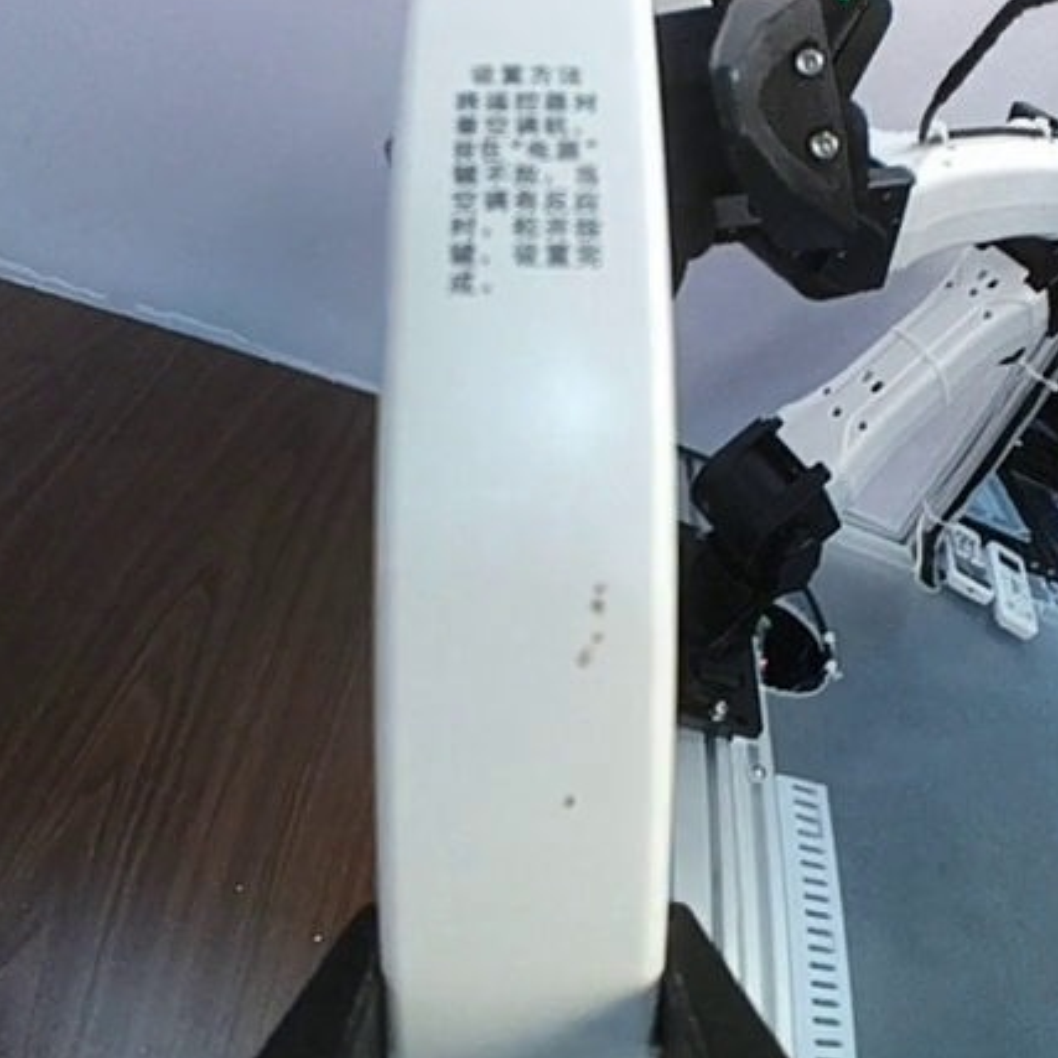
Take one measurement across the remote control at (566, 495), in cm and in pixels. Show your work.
Physical span ≈ 2.7 cm
Edges: (377, 495), (677, 495)
Span in pixels = 677 - 377 = 300 px
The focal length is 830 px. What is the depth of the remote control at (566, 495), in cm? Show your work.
Distance = focal length * physical span / span in pixels = 830 * 2.7 / 300 = 7.5 cm
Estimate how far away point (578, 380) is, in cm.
7.6
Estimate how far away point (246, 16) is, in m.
0.55
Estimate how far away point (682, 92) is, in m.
0.20
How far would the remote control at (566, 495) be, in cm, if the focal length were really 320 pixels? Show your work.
Distance = focal length * physical span / span in pixels = 320 * 2.7 / 300 = 2.9 cm
